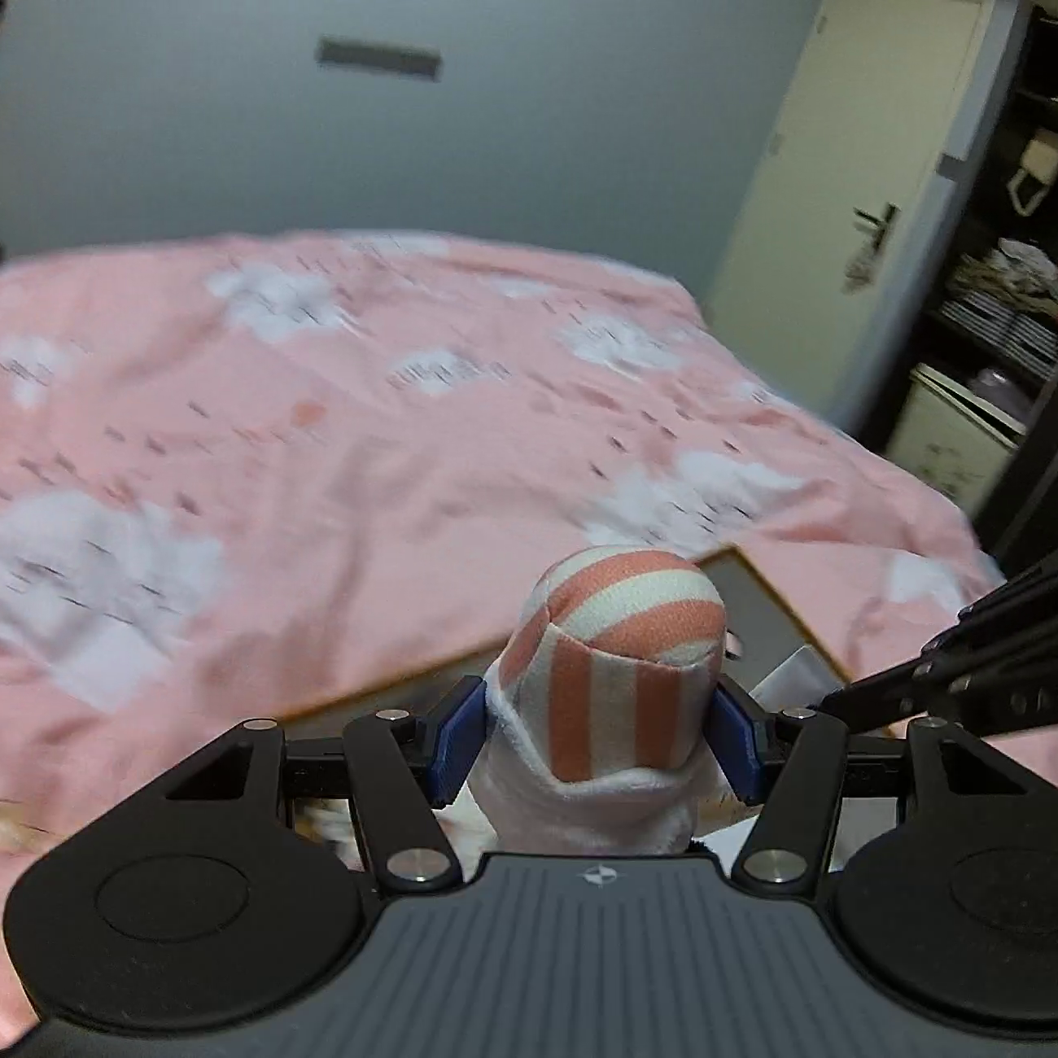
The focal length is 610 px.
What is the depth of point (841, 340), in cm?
214.2
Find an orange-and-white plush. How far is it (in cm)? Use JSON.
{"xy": [597, 762], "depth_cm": 12.9}
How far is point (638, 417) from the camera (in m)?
0.687
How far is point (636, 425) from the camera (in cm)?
65.6
